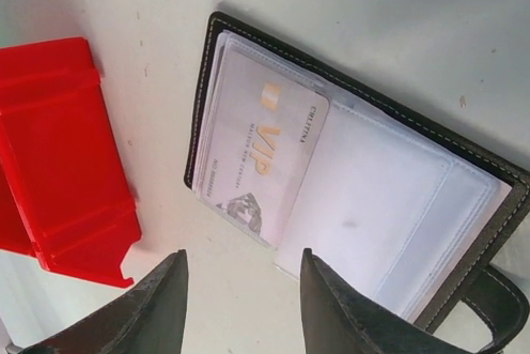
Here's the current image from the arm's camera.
lateral correction for the wallet seen at (327,169)	right by 4 cm
lateral move to align with the pale VIP credit card seen at (267,112)	right by 1 cm
the pale VIP credit card seen at (267,112) distance along gripper axis	8 cm
fingertip approach offset of the wallet seen at (327,169)	6 cm
